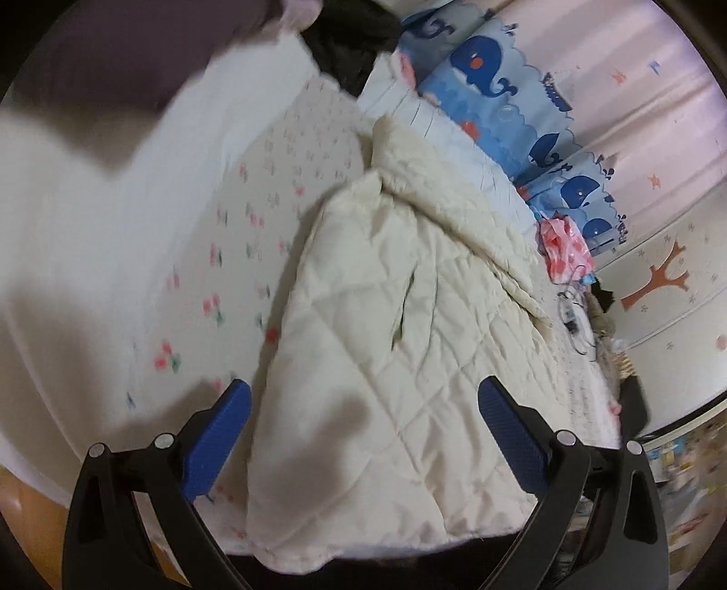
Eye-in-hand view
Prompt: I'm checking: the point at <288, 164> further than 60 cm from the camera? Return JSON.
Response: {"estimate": false}

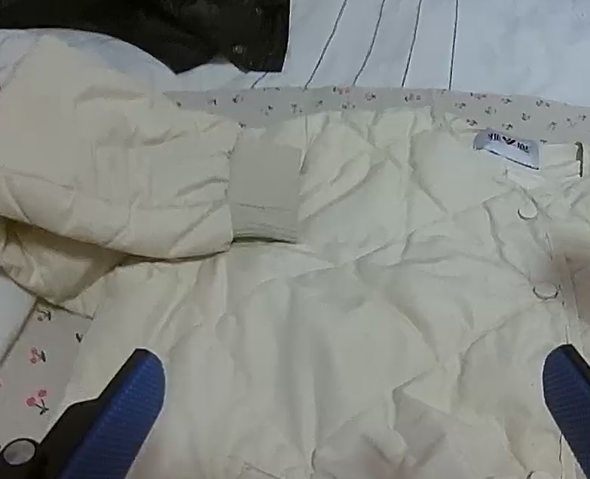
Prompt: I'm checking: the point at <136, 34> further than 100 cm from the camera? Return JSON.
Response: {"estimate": false}

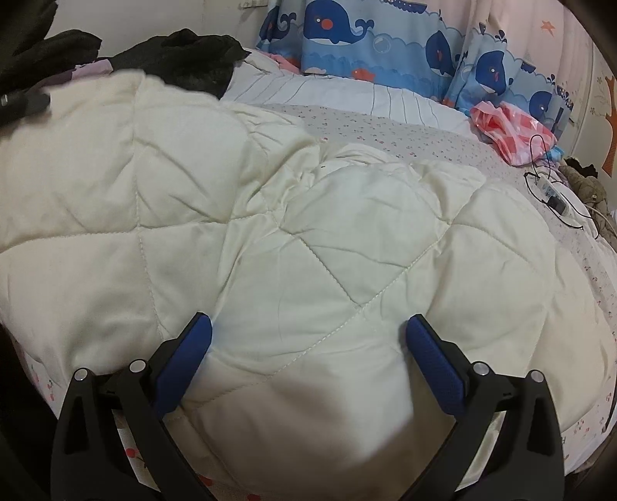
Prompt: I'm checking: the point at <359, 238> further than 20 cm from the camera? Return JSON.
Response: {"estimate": false}

